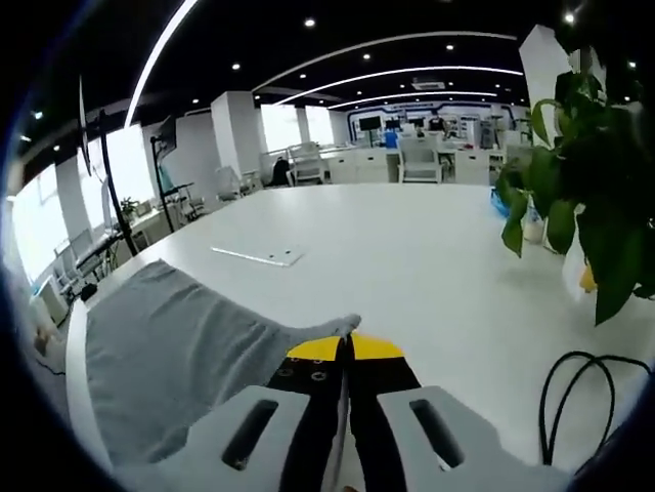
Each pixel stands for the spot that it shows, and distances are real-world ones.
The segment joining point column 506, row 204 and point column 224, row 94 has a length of 5136mm.
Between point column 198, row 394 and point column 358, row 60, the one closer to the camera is point column 198, row 394.
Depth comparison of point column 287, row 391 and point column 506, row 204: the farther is point column 506, row 204.
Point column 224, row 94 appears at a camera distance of 3400mm.
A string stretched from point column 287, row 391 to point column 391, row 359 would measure 48mm.
